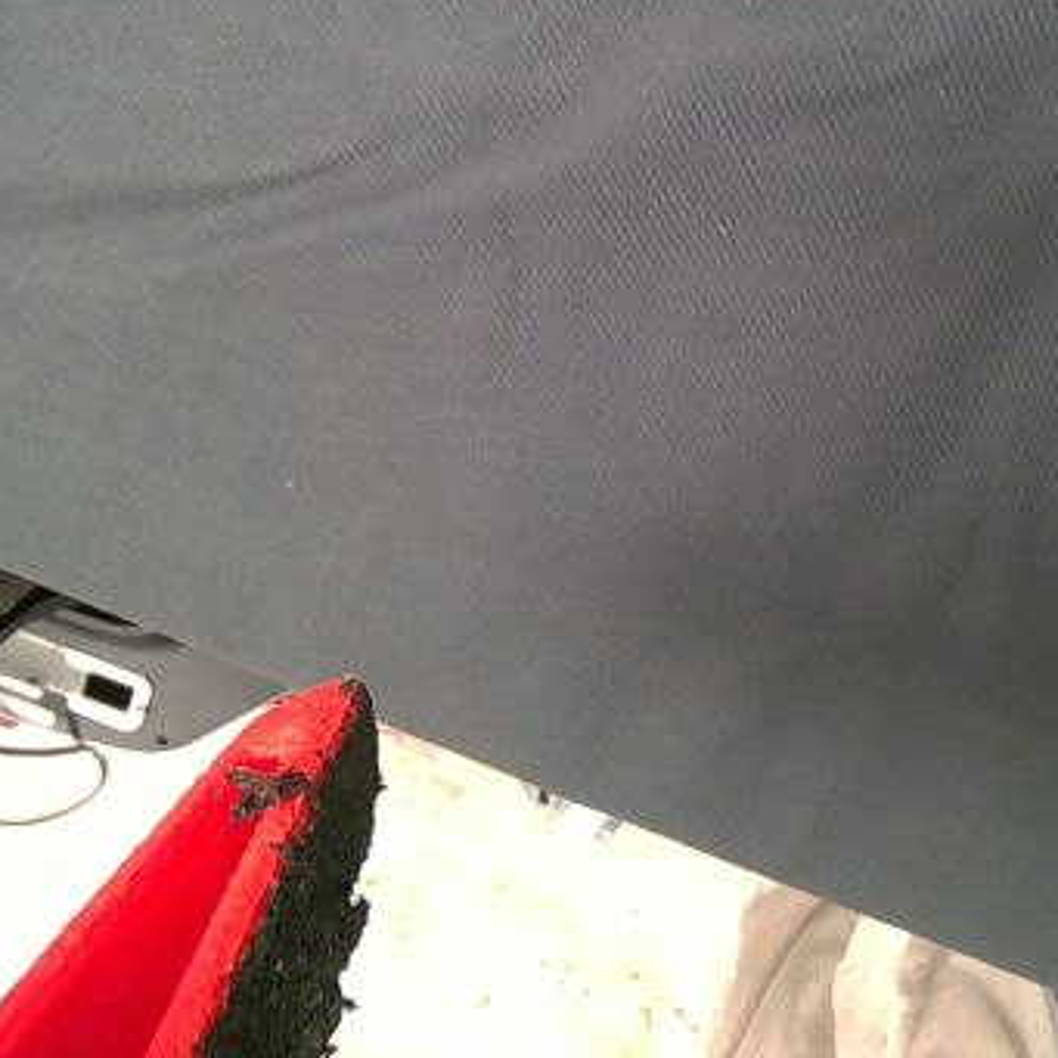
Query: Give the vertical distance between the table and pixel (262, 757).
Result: Its height is 10.4 centimeters.
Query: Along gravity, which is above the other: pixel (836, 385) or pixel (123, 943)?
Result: It's pixel (123, 943).
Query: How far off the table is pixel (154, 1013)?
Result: It's 12.3 centimeters up.
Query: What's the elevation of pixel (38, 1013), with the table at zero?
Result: Its height is 12.6 centimeters.
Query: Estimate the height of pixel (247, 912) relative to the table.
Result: Its height is 11.7 centimeters.
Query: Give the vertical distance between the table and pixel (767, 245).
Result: It's 0.0 centimeters up.
